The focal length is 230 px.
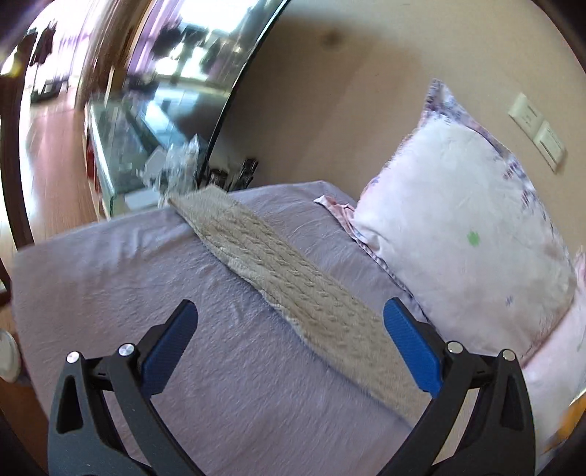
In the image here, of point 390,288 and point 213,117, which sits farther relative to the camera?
point 213,117

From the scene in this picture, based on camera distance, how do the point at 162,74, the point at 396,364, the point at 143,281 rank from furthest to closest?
the point at 162,74 > the point at 396,364 > the point at 143,281

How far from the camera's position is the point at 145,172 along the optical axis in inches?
21.50

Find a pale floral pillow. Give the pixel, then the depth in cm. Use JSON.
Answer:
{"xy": [465, 227], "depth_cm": 23.8}

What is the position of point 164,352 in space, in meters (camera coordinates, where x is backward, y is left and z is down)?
(-0.071, 0.050, 0.043)

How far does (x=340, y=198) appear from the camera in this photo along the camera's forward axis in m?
0.44

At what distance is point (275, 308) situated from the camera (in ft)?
0.62

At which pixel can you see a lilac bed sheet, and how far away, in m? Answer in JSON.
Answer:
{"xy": [110, 278], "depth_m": 0.131}

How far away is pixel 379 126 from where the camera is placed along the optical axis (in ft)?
1.42

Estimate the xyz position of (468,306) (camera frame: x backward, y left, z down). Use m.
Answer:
(-0.237, -0.250, 0.091)

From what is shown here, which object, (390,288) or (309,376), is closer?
(309,376)

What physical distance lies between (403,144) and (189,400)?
0.43 m

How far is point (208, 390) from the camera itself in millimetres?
119

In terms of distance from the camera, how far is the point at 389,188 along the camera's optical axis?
317 mm

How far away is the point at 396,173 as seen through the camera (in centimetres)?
31.3

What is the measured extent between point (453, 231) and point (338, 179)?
33.3cm

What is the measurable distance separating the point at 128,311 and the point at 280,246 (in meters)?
0.17

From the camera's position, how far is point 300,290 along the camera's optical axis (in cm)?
21.9

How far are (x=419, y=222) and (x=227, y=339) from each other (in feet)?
0.89
